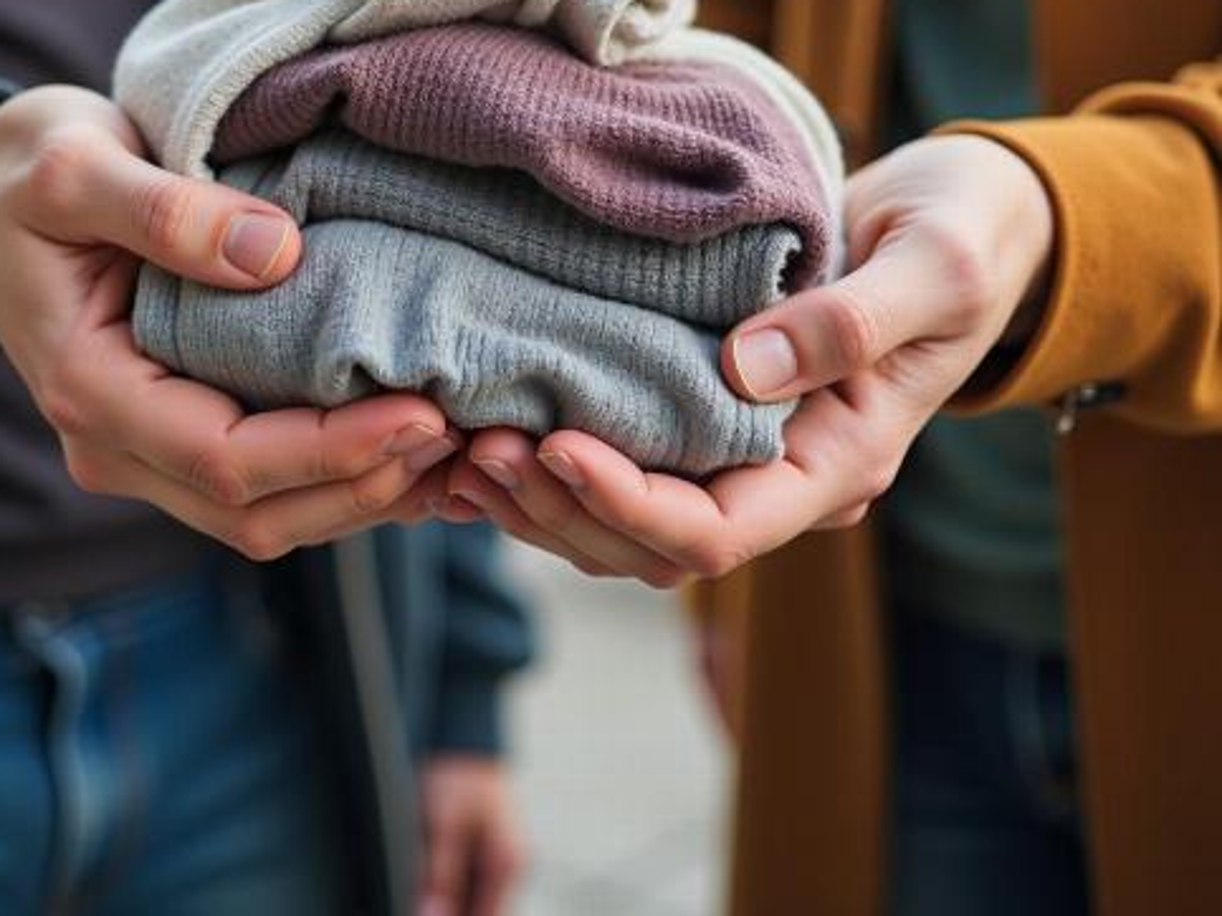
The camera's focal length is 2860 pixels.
distance from camera to the surface at (881,535)?
A: 116.3 cm
B: 78.4 cm
A
distance from camera to the surface at (64,671)?
A: 111.6 cm
B: 181.9 cm
C: 68.4 cm
D: 296.7 cm
A
distance from camera to the stack of folded clothes?
A: 82.5 cm
B: 28.6 cm
C: 48.6 cm
D: 16.9 cm
A
distance from camera to the surface at (1220,279)?
A: 47.9 cm
B: 94.7 cm
C: 370.8 cm
D: 187.4 cm
B
distance from camera to the surface at (289,107)?
A: 44.7 cm
B: 84.0 cm
C: 157.8 cm
D: 23.8 cm
B
I want to know how far the surface at (1220,279) is from the stack of folded clothes at (492,158).
A: 27.5 cm
B: 43.8 cm
C: 69.9 cm
A
